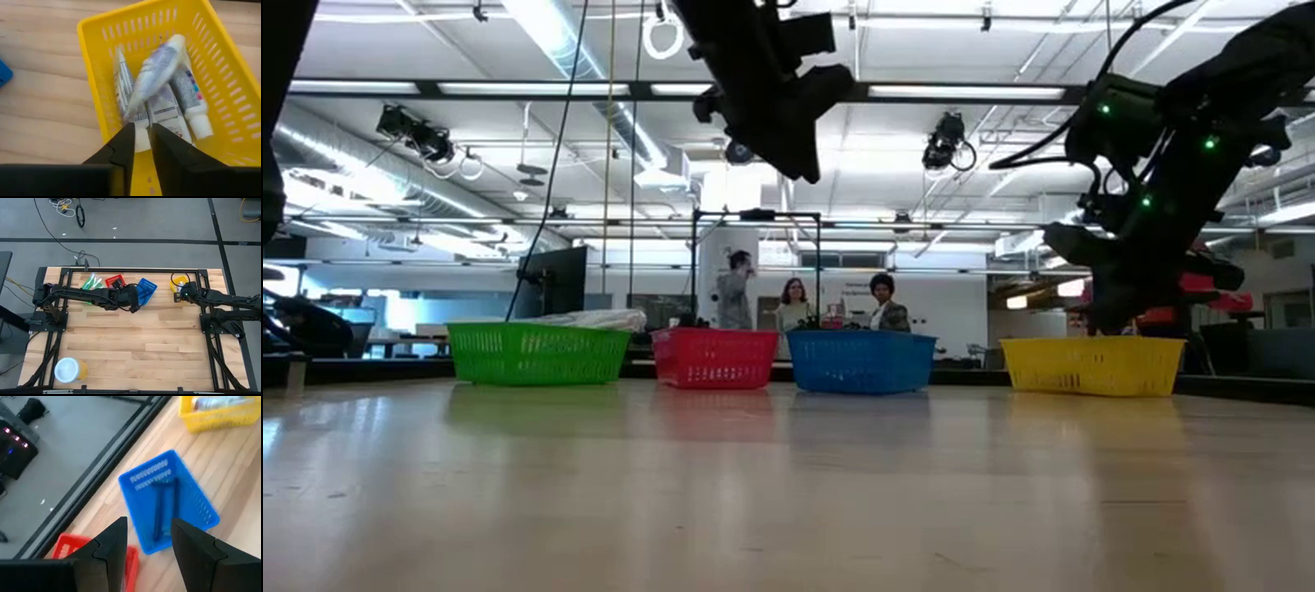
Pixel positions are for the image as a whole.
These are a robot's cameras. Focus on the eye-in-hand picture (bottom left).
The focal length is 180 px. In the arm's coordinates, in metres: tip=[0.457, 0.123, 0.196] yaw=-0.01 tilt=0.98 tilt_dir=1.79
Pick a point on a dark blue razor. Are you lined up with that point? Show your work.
Dark blue razor: pixel (158, 511)
Going straight down, the gripper lands at: (183, 577)
Offset right in the image ≈ -0.026 m
Offset up in the image ≈ 0.110 m
Image right, in the arm's axes = (cos(yaw), sin(yaw)) = (cos(-0.01), sin(-0.01)) = (1.000, -0.010)
Image up, in the arm's axes = (-sin(yaw), cos(yaw)) = (0.010, 1.000)
Move = offset right × image right + offset up × image up = -0.026 × (1.000, -0.010) + 0.110 × (0.010, 1.000) = (-0.025, 0.110) m
Target = tip + move = (0.457, 0.123) + (-0.025, 0.110) = (0.432, 0.233) m
Length of the move = √((-0.025)² + 0.110²) = 0.113 m
Lined up (within 0.02 m)? 0.113 ≥ 0.02, so no
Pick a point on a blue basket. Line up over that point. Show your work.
Blue basket: pixel (197, 502)
Going straight down, the gripper lands at: (183, 577)
Offset right in the image ≈ 0.042 m
Offset up in the image ≈ 0.103 m
Image right, in the arm's axes = (cos(yaw), sin(yaw)) = (cos(-0.01), sin(-0.01)) = (1.000, -0.010)
Image up, in the arm's axes = (-sin(yaw), cos(yaw)) = (0.010, 1.000)
Move = offset right × image right + offset up × image up = 0.042 × (1.000, -0.010) + 0.103 × (0.010, 1.000) = (0.043, 0.103) m
Target = tip + move = (0.457, 0.123) + (0.043, 0.103) = (0.500, 0.226) m
Length of the move = √(0.043² + 0.103²) = 0.112 m
Lined up already (within 0.02 m)? 0.112 ≥ 0.02, so no
